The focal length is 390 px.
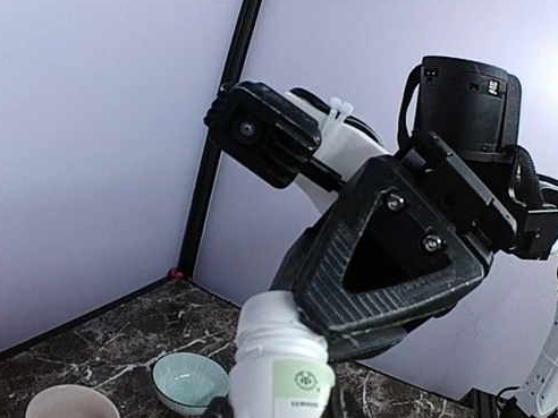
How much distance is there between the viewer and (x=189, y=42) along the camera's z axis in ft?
2.22

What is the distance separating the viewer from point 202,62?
2.414ft

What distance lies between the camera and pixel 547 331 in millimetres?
635

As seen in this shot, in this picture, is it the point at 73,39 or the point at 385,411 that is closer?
the point at 73,39

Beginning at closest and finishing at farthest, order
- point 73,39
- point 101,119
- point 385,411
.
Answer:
point 73,39
point 101,119
point 385,411

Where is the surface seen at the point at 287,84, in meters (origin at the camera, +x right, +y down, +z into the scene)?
(0.018, -0.259, 0.782)

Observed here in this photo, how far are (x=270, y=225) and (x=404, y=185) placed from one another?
70.7 cm

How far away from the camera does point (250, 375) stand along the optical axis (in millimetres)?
91

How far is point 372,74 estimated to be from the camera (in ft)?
2.31

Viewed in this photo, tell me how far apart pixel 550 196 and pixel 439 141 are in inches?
6.01

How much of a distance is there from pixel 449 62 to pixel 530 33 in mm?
558

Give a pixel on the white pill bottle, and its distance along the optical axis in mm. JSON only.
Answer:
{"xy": [281, 373], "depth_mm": 89}

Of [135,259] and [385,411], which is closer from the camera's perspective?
[385,411]

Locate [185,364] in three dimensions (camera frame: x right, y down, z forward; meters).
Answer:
(-0.139, 0.232, 0.538)

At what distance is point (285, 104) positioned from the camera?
7.14 inches

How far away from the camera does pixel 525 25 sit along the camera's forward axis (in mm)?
557

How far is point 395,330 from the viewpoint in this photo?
16.3cm

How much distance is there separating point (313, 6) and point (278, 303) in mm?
768
